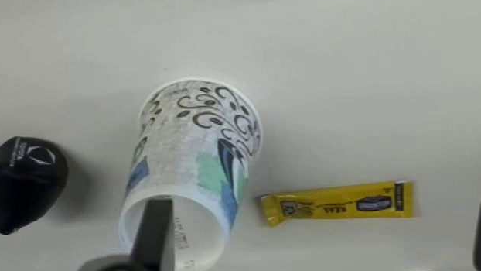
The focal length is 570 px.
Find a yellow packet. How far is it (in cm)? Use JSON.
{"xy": [374, 199], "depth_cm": 41.2}
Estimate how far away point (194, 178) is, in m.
0.30
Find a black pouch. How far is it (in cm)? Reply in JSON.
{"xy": [27, 164], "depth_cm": 38.3}
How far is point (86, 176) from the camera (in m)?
0.44
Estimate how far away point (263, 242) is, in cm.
45.3
